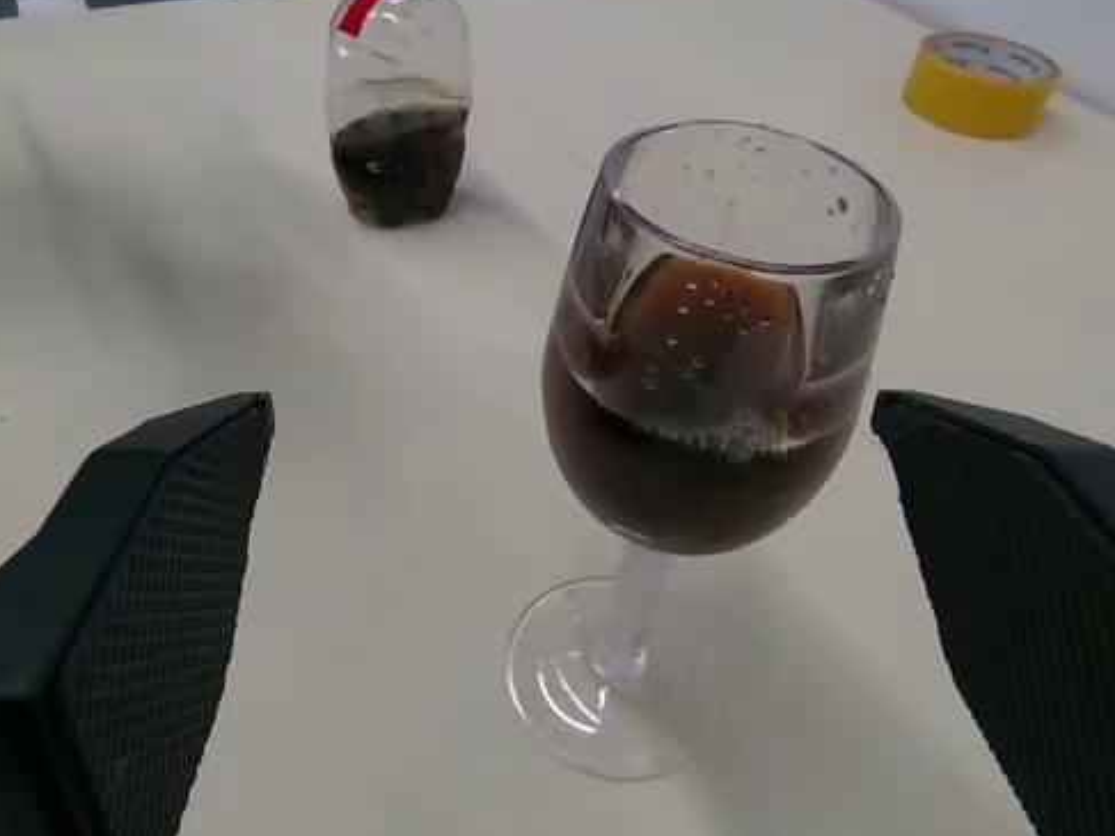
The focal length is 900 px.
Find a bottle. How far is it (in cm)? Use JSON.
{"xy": [397, 72], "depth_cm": 41.6}
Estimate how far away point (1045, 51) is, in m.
0.70
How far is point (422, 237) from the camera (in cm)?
47.8
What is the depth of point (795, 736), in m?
0.28
